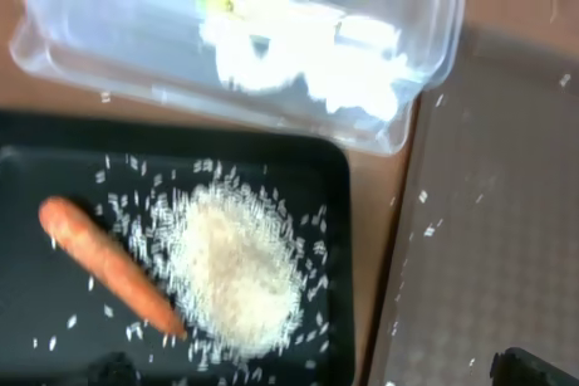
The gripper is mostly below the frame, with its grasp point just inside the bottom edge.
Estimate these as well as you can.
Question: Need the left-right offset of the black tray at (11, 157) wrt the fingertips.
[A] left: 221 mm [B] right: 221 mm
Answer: A

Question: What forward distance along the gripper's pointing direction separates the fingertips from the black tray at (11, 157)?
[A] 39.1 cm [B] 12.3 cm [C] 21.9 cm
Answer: C

